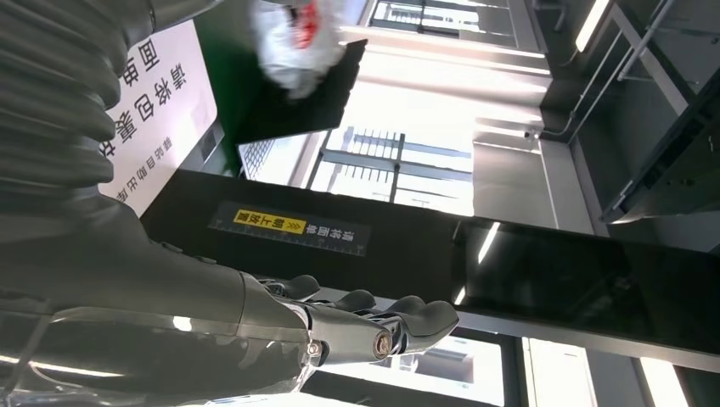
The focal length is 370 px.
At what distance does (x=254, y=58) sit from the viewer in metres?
0.77

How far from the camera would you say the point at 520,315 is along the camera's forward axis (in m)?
0.41

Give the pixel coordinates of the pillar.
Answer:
(340, 242)

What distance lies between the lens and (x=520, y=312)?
1.357 feet

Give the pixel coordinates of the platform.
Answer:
[162,111]

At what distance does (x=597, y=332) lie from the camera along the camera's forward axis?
1.322 ft
